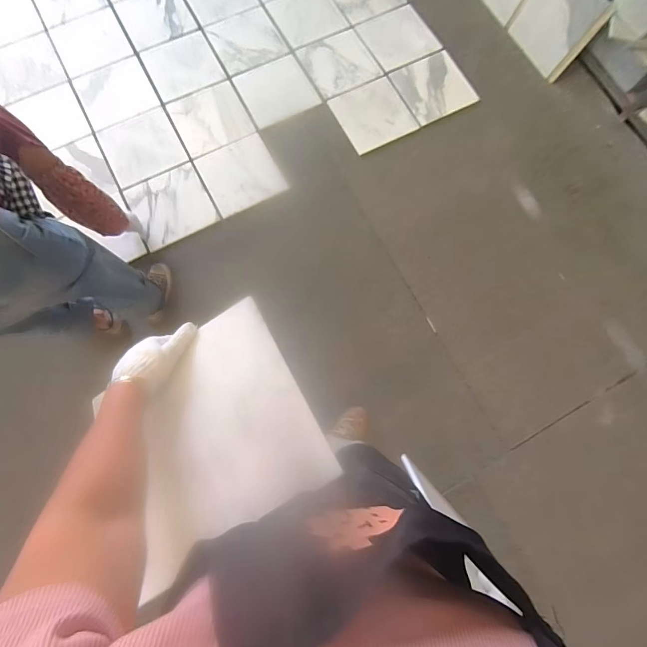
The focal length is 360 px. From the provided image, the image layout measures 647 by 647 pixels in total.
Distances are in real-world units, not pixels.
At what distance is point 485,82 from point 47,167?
5.718 ft

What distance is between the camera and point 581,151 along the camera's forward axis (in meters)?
1.498

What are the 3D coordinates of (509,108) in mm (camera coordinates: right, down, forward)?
(842, -973, 1611)

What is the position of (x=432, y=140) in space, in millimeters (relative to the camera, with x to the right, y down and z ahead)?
(468, -789, 1534)

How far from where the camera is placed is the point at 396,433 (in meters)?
1.336

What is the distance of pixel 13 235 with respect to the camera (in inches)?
21.63

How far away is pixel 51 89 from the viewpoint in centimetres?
140.5

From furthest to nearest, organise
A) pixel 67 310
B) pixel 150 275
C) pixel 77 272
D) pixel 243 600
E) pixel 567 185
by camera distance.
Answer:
pixel 567 185, pixel 150 275, pixel 67 310, pixel 77 272, pixel 243 600

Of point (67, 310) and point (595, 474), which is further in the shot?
point (595, 474)

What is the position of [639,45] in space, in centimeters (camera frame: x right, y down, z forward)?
(112.4, -99.1, 126.7)

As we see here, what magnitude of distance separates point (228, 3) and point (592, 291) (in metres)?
2.012

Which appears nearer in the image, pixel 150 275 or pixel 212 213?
pixel 150 275

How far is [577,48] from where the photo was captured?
4.661 ft

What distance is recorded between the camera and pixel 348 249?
1448 millimetres

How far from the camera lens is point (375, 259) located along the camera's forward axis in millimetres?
1428

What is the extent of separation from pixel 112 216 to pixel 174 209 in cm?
34.8

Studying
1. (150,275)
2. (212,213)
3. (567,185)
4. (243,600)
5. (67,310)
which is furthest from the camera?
(567,185)

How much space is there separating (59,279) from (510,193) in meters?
1.630

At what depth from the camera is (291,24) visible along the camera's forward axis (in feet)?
5.273

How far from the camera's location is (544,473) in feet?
5.473

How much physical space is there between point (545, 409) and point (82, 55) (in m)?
2.458

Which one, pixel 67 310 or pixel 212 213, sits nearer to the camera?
pixel 67 310

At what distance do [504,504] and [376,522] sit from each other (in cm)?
190.0
